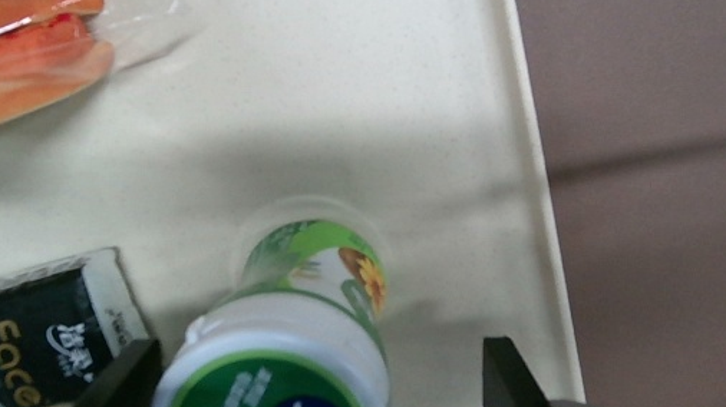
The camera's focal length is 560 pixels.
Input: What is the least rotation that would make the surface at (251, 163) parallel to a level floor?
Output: approx. 0°
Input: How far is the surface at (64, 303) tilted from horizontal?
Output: approx. 6°
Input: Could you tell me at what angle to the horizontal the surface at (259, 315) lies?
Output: approx. 79°
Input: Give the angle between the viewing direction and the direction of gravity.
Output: approx. 16°
